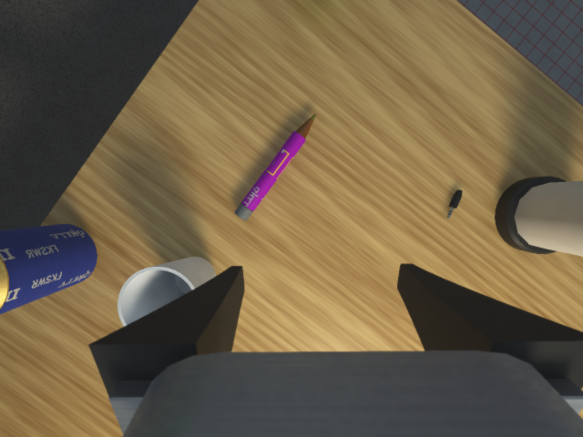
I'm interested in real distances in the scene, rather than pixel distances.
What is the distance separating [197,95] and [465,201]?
34.3cm

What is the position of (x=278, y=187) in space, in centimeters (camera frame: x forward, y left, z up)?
(31.9, 1.6, 3.8)

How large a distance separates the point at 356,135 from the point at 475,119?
14.2 cm

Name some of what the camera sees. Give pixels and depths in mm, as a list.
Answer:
- cup [160,286]: 293 mm
- marker [273,170]: 300 mm
- can [43,262]: 249 mm
- plug [455,201]: 313 mm

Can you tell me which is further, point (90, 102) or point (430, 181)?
point (90, 102)

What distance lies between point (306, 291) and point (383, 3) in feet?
1.142

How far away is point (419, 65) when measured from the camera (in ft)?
1.014

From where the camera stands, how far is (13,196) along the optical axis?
654 millimetres

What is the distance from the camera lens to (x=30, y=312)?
1.077 ft

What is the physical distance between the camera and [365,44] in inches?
12.08

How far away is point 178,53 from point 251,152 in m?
0.140

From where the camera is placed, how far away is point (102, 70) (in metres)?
0.639

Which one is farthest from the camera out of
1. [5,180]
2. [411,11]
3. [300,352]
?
[5,180]

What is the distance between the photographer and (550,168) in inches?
12.54

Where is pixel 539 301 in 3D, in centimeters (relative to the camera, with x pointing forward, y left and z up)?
(33.1, -30.8, -10.4)

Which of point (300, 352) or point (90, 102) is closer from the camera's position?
point (300, 352)

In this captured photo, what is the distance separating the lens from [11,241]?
9.20 inches

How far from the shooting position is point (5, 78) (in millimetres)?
484
